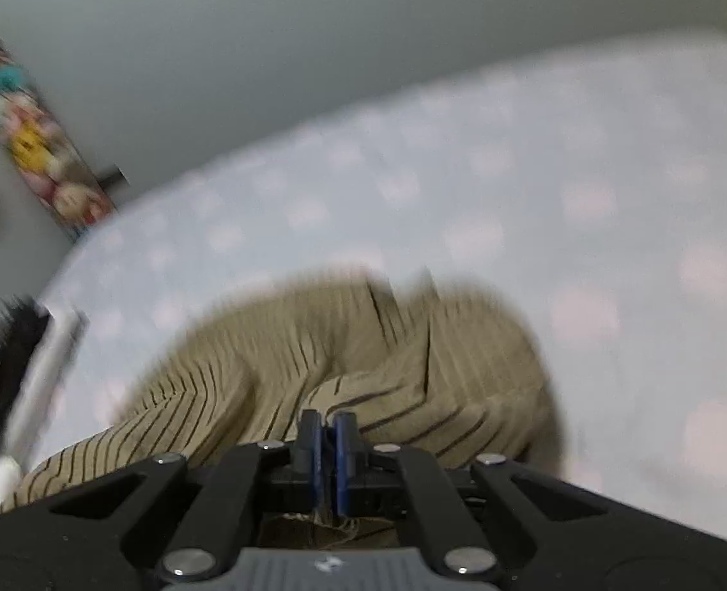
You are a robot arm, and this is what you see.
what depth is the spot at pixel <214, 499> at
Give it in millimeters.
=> 72 millimeters
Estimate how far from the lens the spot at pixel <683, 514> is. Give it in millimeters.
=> 268 millimeters
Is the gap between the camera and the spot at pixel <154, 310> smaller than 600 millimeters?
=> no
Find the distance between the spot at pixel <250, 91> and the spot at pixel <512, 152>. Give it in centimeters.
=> 131.8 centimeters
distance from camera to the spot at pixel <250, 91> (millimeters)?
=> 1666 millimeters
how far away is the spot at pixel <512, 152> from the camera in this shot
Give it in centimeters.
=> 66.3 centimeters
